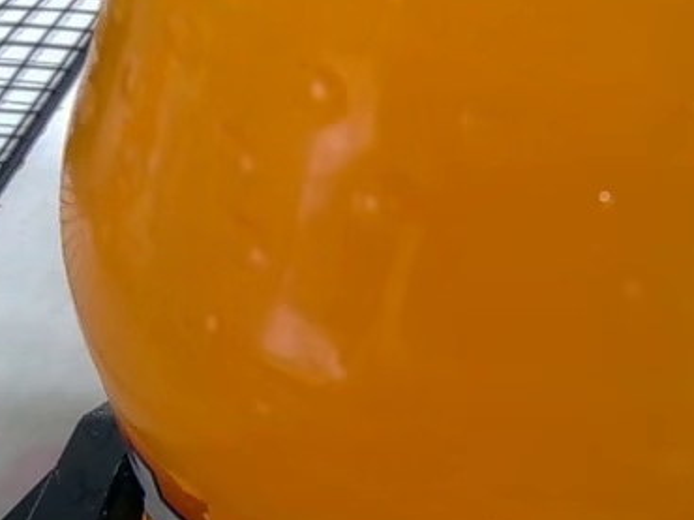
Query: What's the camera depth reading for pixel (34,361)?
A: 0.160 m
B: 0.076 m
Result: A
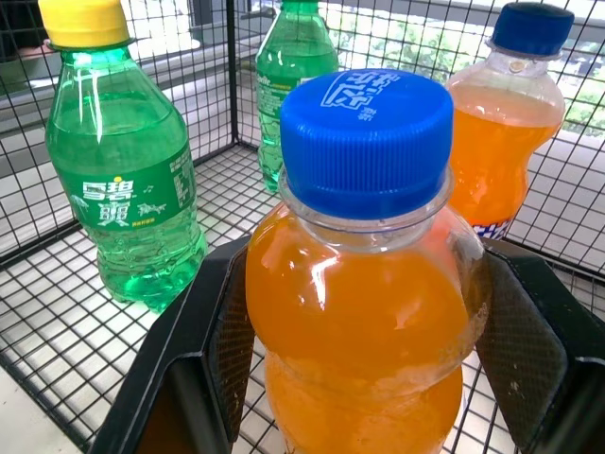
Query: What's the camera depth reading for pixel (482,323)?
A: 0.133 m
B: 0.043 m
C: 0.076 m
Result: C
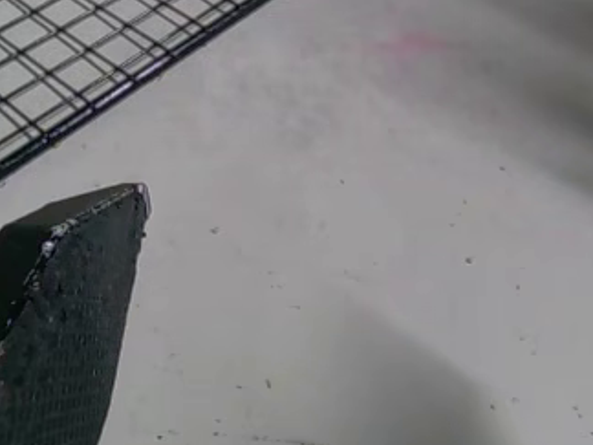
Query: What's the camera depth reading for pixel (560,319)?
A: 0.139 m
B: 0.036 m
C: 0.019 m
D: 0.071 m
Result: A
